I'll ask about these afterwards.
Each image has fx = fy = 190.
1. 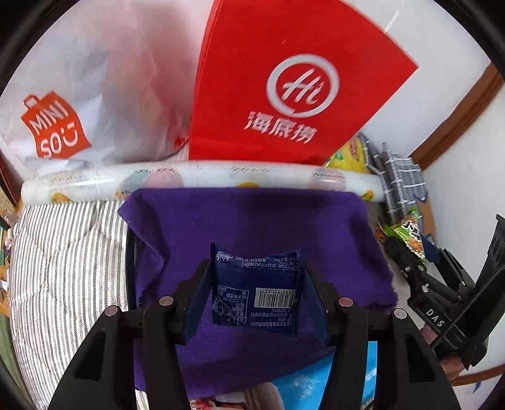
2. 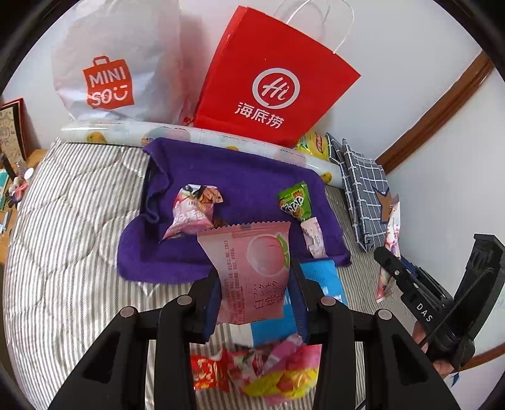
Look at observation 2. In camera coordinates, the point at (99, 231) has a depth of 0.192 metres.
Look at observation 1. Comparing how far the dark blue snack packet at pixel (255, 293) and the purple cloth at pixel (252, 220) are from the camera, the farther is the purple cloth.
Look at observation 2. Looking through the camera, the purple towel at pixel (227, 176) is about 0.335 metres away.
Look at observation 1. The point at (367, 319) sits 0.060 metres from the camera.
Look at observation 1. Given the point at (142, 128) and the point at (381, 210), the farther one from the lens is the point at (381, 210).
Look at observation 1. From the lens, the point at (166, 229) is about 0.204 metres away.
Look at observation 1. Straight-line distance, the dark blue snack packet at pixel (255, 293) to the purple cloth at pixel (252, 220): 0.151 metres.
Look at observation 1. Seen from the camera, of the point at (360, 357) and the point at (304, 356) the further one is the point at (304, 356).
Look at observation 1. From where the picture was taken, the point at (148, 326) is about 0.056 metres away.
